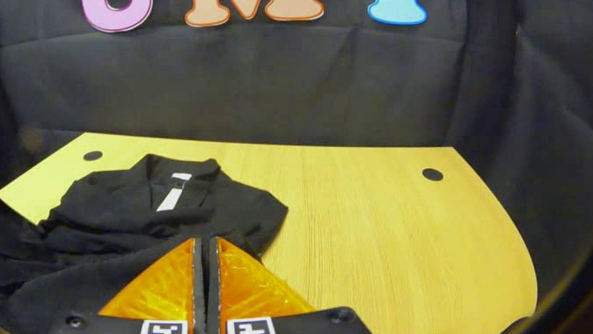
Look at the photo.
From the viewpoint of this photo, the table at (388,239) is 432 millimeters away.
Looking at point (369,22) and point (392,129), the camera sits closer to point (369,22).
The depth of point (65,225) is 314 millimeters.
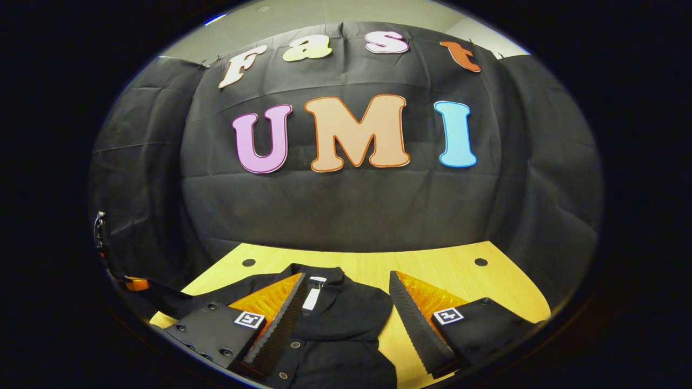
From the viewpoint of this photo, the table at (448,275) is 458 millimeters away.
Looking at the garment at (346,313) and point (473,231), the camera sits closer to the garment at (346,313).
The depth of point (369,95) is 522 millimeters.
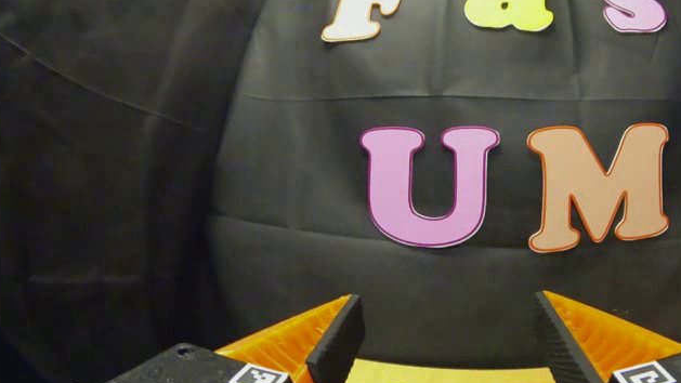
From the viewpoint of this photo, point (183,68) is 719 millimeters away.
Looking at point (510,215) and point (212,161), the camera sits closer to point (510,215).
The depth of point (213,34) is 793 millimeters.
